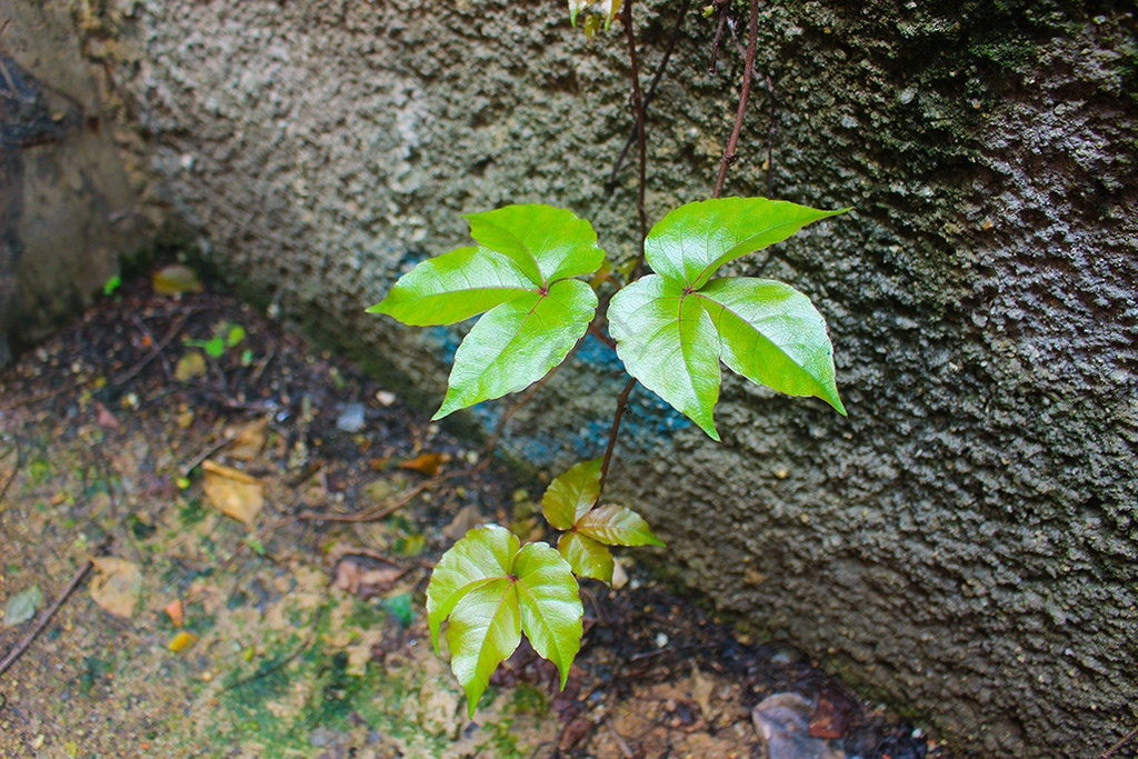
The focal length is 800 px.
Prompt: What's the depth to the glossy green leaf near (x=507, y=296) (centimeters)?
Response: 30.2

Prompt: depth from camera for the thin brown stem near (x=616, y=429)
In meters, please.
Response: 0.378

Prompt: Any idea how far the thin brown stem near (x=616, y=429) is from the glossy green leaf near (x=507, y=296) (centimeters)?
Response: 10.4

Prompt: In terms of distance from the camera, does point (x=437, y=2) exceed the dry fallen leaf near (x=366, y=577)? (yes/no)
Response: no

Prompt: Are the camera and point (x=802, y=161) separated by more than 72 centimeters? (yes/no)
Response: no

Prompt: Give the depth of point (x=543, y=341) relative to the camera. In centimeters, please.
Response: 28.1

